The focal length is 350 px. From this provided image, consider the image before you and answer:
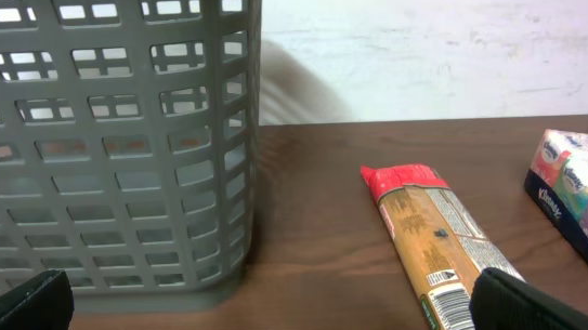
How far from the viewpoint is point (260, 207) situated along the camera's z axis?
41.7 centimetres

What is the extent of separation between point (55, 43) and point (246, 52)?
0.091m

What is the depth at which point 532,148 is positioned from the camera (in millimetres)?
531

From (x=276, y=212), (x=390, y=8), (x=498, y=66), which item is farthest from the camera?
(x=498, y=66)

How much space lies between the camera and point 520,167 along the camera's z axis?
485mm

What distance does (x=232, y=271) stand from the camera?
0.277 meters

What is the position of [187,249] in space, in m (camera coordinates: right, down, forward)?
(-0.072, 0.057, 0.235)

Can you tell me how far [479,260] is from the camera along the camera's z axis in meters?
0.294

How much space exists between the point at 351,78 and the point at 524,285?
541mm

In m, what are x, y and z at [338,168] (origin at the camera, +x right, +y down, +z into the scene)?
(0.061, 0.005, 0.493)

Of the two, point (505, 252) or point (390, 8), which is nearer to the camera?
point (505, 252)

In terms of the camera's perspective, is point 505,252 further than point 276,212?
No

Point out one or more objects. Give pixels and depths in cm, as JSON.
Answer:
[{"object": "tissue pack", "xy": [586, 190], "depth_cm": 33.2}]

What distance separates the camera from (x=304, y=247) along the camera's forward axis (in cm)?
35.6

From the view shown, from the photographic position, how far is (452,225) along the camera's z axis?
1.090 feet

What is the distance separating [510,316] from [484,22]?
0.588 m

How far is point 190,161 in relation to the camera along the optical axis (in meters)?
0.199

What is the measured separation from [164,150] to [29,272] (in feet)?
0.494
